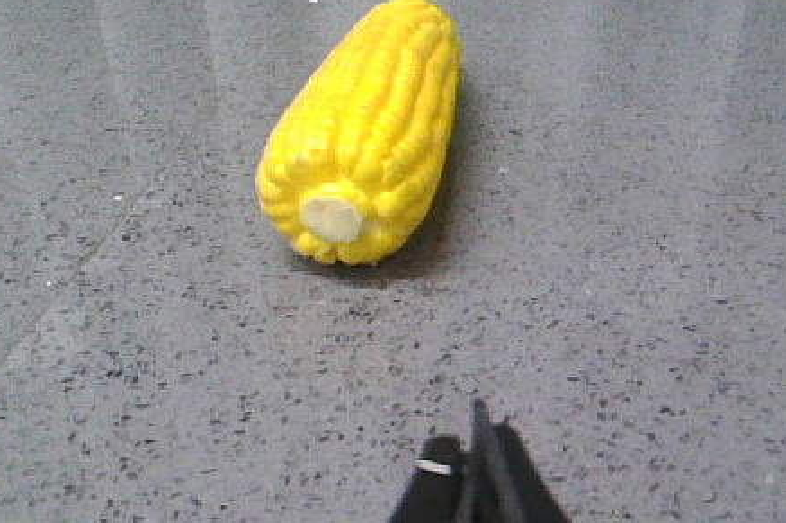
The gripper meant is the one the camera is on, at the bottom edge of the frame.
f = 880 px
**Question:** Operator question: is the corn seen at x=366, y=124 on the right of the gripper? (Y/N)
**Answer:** N.

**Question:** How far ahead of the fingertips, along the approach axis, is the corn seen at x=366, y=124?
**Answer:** 14.5 centimetres.

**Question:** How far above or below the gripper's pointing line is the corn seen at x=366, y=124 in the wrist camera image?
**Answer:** 1.9 centimetres up.

